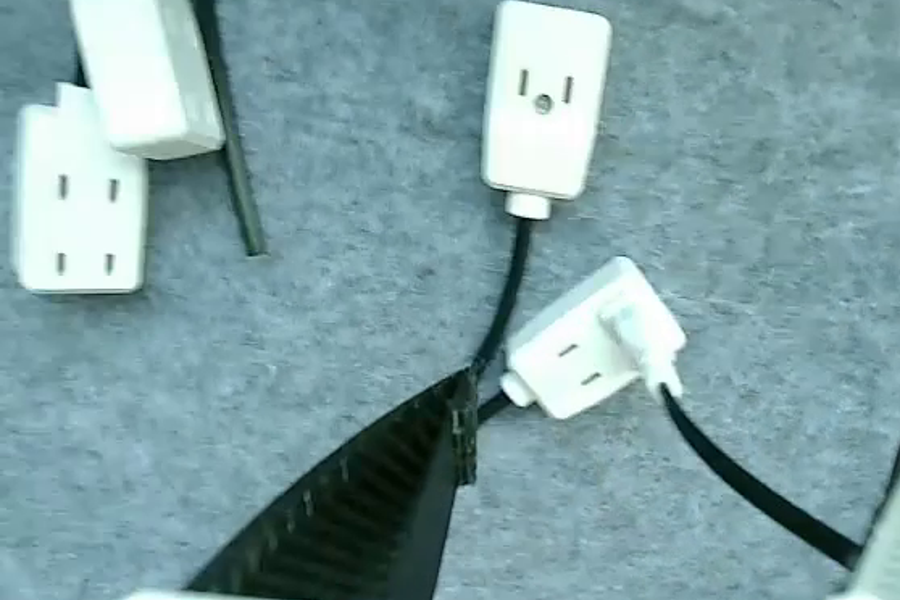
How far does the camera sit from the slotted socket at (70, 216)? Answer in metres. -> 0.191 metres from the camera.
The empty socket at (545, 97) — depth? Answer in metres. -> Roughly 0.191 metres.
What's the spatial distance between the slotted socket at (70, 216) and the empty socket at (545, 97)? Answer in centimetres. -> roughly 12.8 centimetres
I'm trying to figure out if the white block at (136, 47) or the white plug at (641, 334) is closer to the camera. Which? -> The white block is in front.
